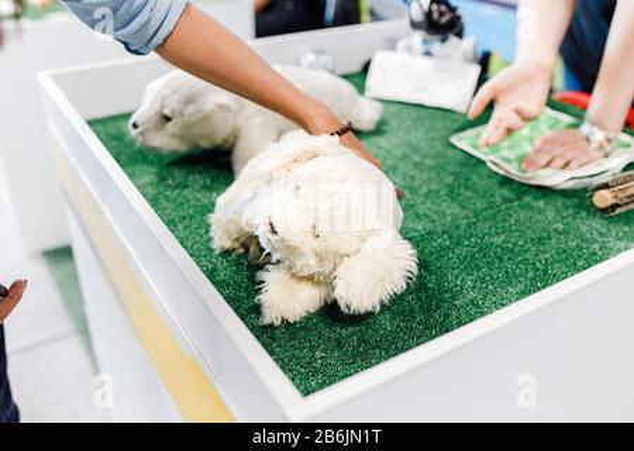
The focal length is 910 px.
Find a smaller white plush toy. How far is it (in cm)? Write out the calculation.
Pixel: (235, 117)
Endpoints: (131, 123), (379, 103)
Apparent size = √((379 − 131)² + (123 − 103)²) = 249 px
Real size ≈ 50.0 cm
Distance from the camera = focal length × real size ÷ apparent size = 910 × 50.0 ÷ 249 = 182.7 cm
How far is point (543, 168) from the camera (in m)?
1.853
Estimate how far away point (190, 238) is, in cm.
164.7
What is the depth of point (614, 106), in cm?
189.1
